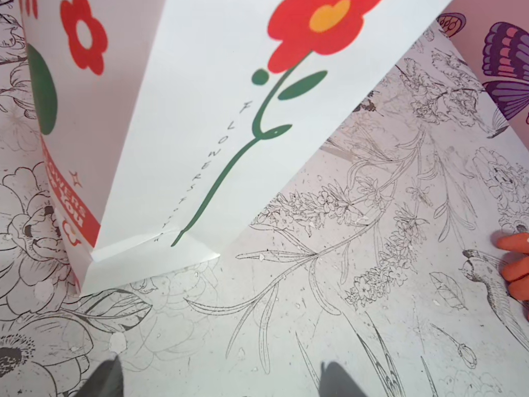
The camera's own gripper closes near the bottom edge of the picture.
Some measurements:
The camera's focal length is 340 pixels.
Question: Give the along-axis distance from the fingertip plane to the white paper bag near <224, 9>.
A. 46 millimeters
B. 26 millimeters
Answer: B

